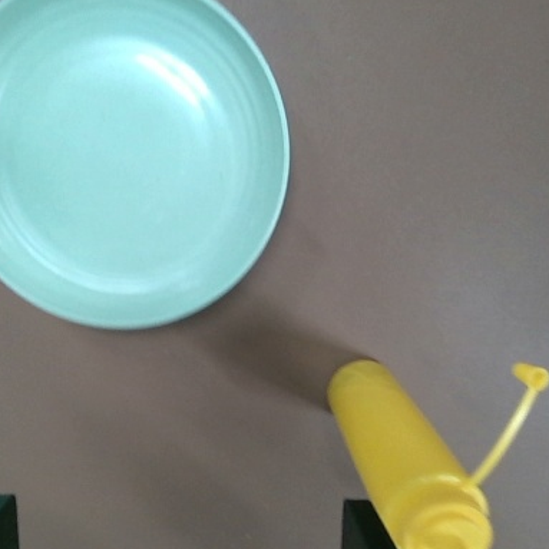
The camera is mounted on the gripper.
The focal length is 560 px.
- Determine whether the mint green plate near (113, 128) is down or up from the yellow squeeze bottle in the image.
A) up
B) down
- A)
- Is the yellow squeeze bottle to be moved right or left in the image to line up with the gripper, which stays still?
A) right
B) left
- B)
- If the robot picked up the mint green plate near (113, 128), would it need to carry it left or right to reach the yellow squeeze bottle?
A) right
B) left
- A)
